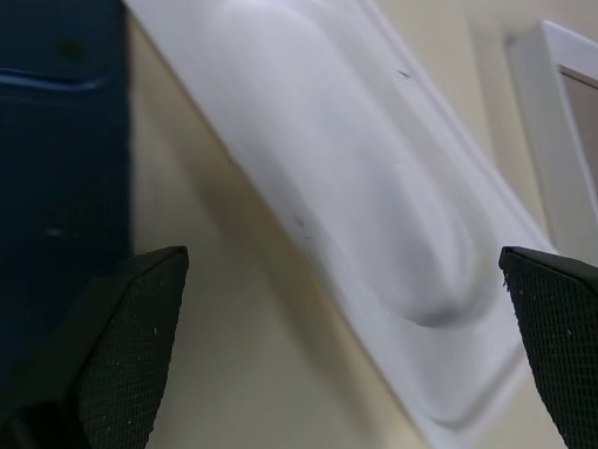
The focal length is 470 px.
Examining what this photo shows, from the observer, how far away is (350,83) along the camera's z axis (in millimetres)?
165

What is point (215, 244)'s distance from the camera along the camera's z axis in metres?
0.121

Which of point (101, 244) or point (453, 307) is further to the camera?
point (453, 307)

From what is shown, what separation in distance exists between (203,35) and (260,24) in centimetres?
2.4

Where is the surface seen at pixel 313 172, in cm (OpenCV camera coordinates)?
(0.5, -1.6, 14.4)

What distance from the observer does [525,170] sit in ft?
0.631

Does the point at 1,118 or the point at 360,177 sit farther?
the point at 360,177

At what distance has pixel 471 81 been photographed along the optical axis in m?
0.199

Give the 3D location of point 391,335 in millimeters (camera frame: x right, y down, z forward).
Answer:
(27, 32, 133)

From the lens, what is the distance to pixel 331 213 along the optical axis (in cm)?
14.1

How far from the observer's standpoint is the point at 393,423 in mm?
124

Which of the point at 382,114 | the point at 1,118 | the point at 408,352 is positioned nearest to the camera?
the point at 1,118

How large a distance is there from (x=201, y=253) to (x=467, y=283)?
90mm

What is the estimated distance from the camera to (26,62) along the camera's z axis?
11.1 cm

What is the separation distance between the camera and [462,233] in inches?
6.36

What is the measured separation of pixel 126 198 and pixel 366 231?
72 millimetres

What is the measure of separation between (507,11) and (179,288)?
9.00 inches

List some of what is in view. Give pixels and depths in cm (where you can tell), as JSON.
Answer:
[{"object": "thin white insert", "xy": [364, 175], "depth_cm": 15.3}, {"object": "phone", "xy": [22, 138]}]
